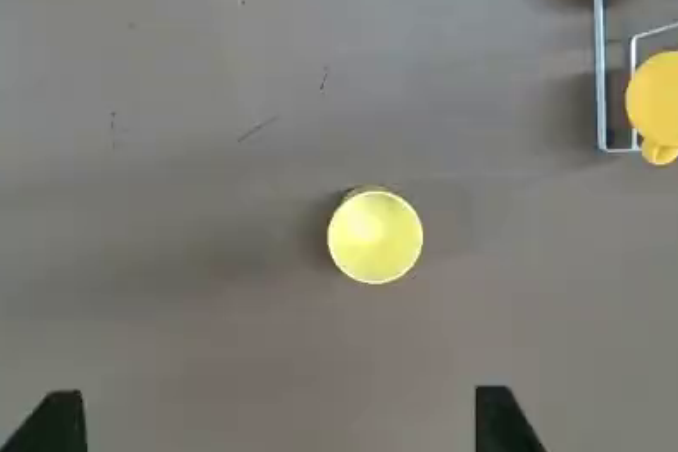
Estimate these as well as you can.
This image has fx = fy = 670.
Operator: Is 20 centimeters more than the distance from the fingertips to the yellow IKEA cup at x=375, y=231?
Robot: No
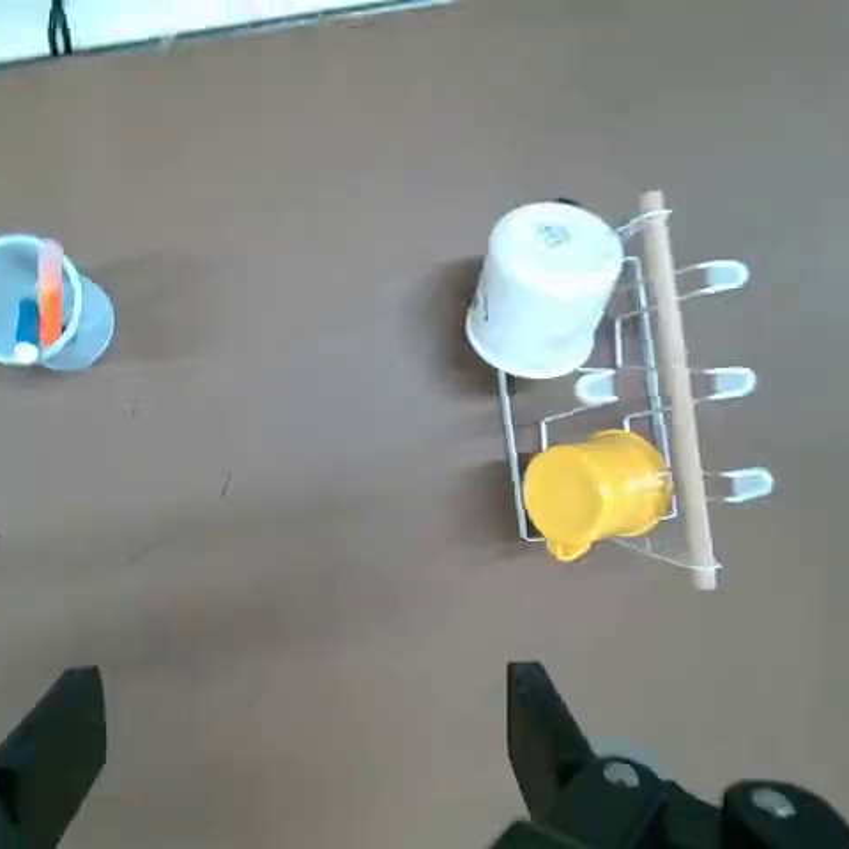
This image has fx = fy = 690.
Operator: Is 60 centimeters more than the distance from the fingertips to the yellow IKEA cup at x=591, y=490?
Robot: Yes
